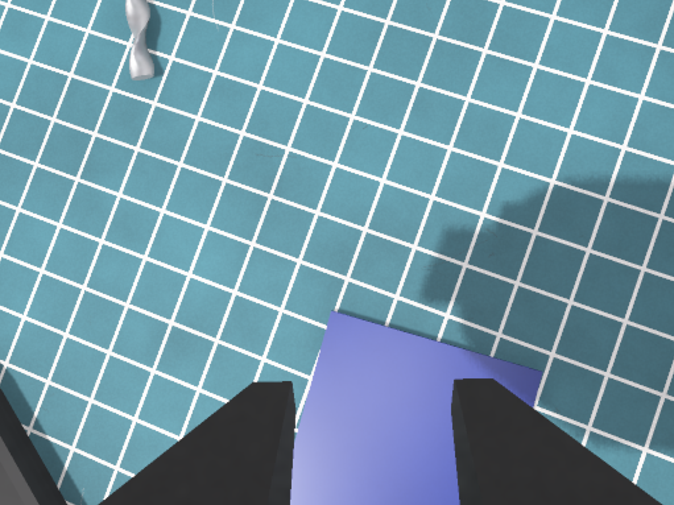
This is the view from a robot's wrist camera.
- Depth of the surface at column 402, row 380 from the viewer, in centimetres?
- 20.2 cm
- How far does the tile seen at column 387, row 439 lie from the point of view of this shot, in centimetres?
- 20.2 cm
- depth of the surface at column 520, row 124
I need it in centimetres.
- 20.4 cm
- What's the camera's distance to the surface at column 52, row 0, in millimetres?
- 240 mm
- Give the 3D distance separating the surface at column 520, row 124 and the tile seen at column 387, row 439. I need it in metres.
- 0.114 m
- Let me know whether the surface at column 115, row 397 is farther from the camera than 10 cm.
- yes
